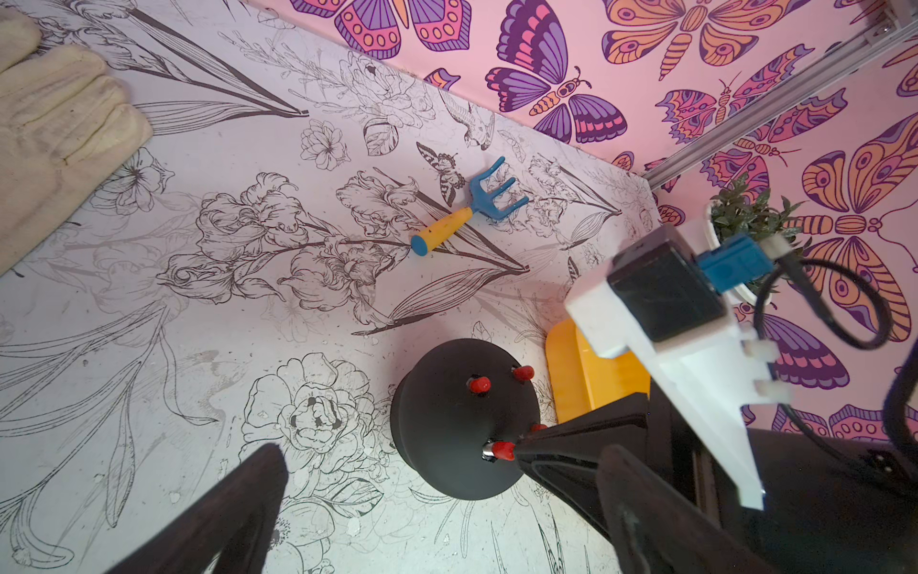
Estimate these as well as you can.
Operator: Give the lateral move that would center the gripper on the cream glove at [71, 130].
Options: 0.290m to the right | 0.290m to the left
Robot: 0.290m to the left
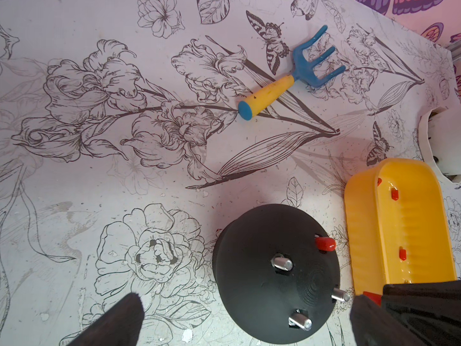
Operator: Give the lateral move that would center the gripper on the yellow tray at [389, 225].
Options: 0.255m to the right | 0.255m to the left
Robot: 0.255m to the right
